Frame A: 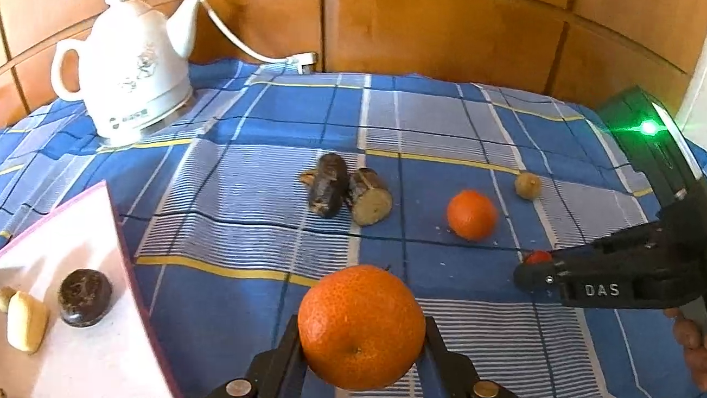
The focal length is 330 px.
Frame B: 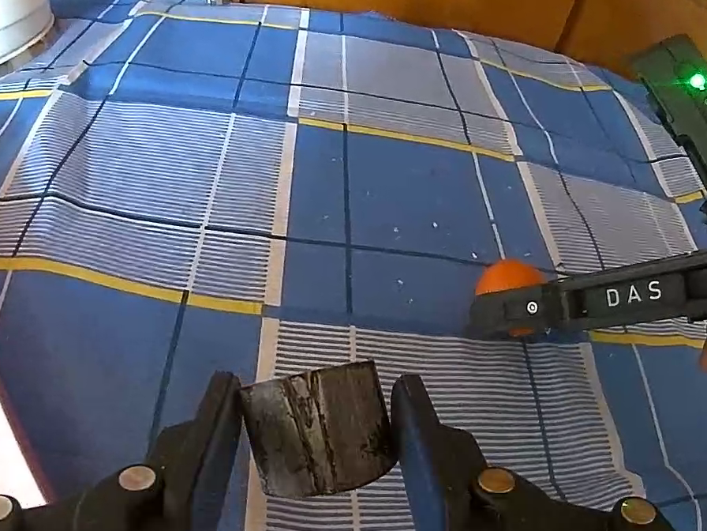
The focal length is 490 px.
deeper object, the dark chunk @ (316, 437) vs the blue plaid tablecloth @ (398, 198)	the blue plaid tablecloth
